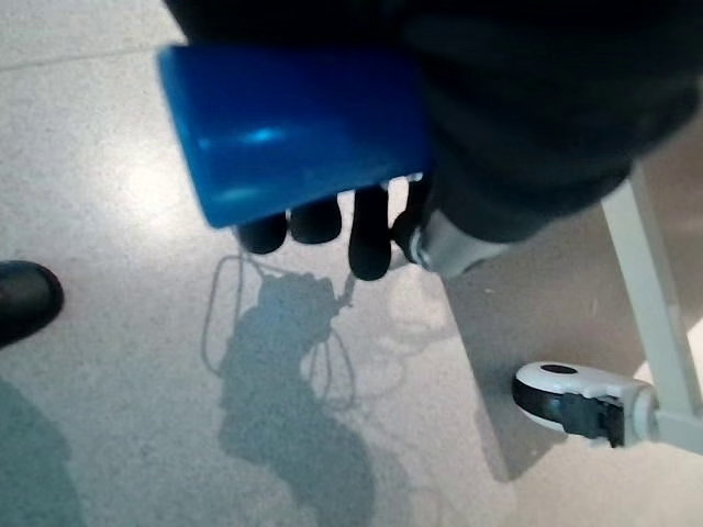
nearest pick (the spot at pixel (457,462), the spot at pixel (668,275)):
spot at pixel (668,275)
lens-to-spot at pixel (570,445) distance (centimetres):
57.7
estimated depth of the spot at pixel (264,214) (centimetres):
8.5
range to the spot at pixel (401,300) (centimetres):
47.5
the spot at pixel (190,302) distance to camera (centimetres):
36.8
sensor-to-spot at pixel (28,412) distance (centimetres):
31.2
